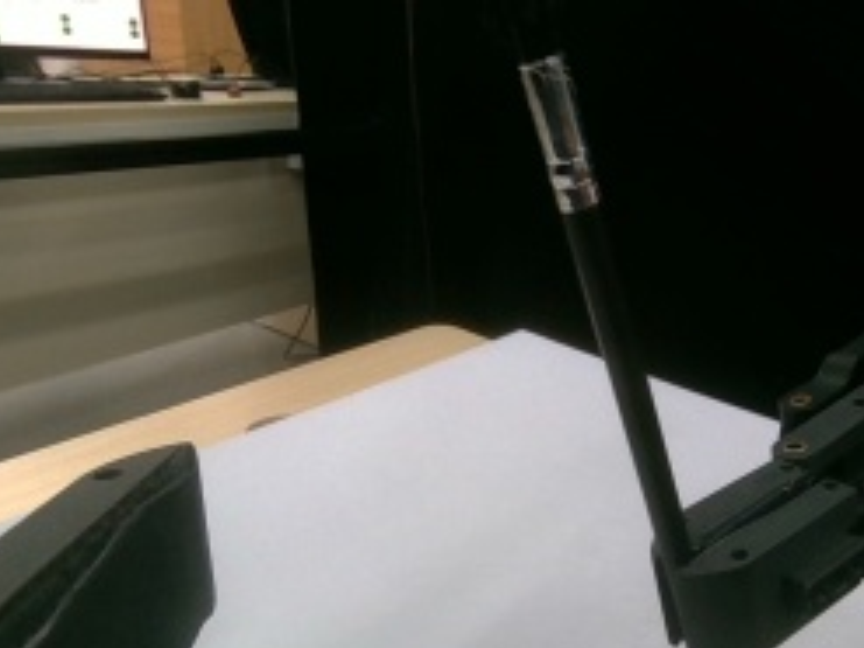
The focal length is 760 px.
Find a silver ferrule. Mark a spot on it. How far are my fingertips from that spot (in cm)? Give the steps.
Where the fingertips would meet: pixel (560, 464), depth ≈ 11.2 cm
Silver ferrule: pixel (543, 75), depth ≈ 10.1 cm
Ahead = object depth - fingertip depth = 10.1 - 11.2 = -1.1 cm
Right of the fingertips ≈ -0.3 cm
Down from the fingertips ≈ -5.2 cm
Straight-line distance = sqrt(ahead^2 + right^2 + down^2) = sqrt((-1.1)^2 + (-0.3)^2 + (-5.2)^2) = 5.3 cm
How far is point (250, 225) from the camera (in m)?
1.711
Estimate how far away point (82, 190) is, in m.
1.396
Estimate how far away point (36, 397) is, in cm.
163.6
